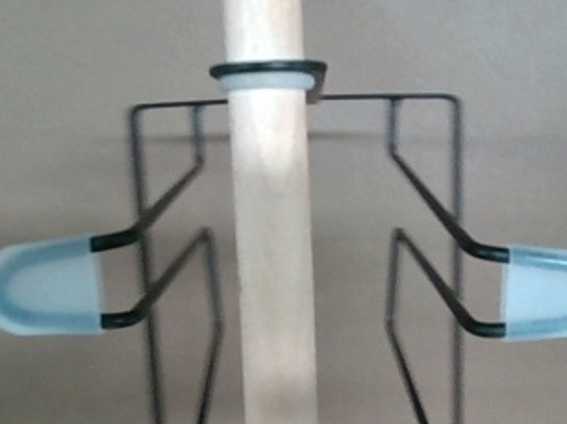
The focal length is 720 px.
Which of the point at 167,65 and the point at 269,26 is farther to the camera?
the point at 167,65

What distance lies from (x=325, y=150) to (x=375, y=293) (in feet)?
0.290

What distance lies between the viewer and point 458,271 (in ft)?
1.374

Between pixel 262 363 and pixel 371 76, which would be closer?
pixel 262 363

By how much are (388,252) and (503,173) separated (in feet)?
0.267

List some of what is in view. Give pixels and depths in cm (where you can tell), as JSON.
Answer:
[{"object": "handle", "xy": [267, 282], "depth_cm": 12.9}, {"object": "holder", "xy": [458, 319]}]

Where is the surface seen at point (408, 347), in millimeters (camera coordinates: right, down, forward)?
(76, 82, 425)

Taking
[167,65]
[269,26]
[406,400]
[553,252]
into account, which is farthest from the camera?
[406,400]

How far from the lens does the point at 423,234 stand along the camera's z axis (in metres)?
0.415

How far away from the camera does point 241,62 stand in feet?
0.411

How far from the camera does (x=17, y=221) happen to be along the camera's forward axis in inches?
16.16

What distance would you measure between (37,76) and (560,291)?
12.85 inches

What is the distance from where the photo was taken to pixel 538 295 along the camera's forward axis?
15.2cm

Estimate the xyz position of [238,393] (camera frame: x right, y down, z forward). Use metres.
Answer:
(-0.027, 0.109, 0.427)

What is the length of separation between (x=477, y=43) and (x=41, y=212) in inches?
10.27

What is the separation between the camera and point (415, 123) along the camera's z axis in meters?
0.407

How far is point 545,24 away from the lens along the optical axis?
0.401 m

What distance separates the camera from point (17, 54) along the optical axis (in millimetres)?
398
